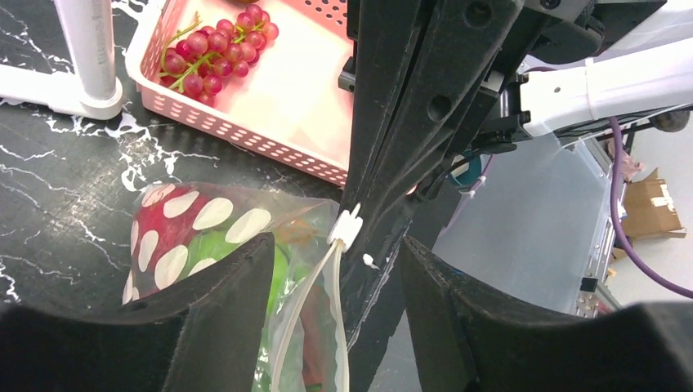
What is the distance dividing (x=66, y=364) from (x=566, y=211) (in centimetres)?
83.2

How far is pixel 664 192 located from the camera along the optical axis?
1.95 meters

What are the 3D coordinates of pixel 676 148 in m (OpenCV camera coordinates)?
(1.996, -0.305, 2.073)

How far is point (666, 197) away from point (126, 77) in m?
2.57

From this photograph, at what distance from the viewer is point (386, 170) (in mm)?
144

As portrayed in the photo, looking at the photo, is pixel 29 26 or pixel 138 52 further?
pixel 29 26

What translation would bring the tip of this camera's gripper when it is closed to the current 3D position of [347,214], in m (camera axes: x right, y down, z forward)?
(0.006, -0.011, 0.002)

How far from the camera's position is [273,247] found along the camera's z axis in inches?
5.83

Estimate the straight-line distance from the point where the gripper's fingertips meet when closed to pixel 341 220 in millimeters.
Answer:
9

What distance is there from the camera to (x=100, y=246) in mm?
310

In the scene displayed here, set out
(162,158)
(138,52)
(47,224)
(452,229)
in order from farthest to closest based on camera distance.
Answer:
(452,229), (162,158), (47,224), (138,52)

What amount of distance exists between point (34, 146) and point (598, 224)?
0.96 metres

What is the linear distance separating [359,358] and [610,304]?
596mm

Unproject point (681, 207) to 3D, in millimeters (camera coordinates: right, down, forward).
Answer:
(1875, 46, 1915)

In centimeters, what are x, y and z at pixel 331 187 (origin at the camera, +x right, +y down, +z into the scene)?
(-1.1, -1.5, 43.7)

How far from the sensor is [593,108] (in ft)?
1.18

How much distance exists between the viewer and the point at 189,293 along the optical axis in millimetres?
83

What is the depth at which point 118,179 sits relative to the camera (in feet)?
1.06

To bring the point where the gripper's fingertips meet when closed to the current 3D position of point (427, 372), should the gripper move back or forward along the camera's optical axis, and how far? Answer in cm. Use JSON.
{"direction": "back", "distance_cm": 5.0}

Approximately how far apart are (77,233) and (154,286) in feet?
0.46

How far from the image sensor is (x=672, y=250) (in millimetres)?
1853

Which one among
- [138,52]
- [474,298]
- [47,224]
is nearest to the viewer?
[474,298]

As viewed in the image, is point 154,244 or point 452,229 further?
point 452,229

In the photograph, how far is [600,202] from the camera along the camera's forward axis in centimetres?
78.6

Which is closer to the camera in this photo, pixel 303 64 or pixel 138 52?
pixel 138 52

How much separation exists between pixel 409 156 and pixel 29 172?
0.32 metres

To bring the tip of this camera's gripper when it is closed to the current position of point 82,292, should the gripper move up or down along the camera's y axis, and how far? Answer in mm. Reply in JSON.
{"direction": "down", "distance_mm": 63}
